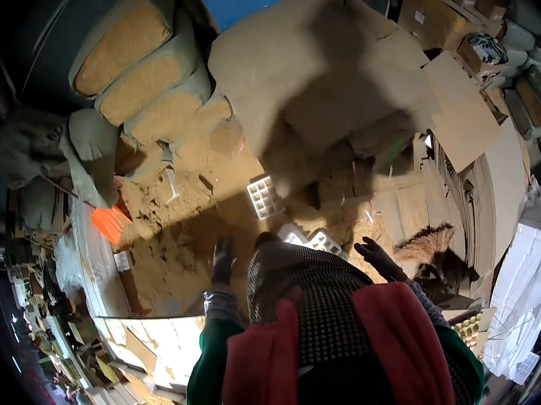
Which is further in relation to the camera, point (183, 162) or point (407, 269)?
point (183, 162)

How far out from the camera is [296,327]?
9.30 inches

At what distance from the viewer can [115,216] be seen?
1.839 m

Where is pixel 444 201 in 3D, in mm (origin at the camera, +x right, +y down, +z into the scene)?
(1069, -4, 948)

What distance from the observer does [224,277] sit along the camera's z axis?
53.3 centimetres

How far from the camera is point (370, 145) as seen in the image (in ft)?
2.233

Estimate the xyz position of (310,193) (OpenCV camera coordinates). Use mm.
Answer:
(230, -55, 1192)

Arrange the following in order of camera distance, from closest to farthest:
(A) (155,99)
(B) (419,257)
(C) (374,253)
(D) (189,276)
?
1. (C) (374,253)
2. (A) (155,99)
3. (B) (419,257)
4. (D) (189,276)

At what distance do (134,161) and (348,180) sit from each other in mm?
1564

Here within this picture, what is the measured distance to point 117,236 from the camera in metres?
1.907

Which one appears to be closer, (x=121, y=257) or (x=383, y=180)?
(x=383, y=180)

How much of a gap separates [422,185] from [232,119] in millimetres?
1318

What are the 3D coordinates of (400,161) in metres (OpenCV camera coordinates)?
(0.617, -0.198, 0.837)

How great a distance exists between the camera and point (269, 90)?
2.652ft

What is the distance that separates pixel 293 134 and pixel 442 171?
87.1 centimetres

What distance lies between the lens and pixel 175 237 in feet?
5.130

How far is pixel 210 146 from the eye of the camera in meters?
1.462

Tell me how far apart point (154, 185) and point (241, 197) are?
824mm

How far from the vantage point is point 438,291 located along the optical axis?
0.882 m

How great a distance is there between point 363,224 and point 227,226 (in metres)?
0.933

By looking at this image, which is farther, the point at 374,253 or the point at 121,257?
the point at 121,257

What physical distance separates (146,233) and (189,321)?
123.5 centimetres

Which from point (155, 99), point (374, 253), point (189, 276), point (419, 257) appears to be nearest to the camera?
point (374, 253)
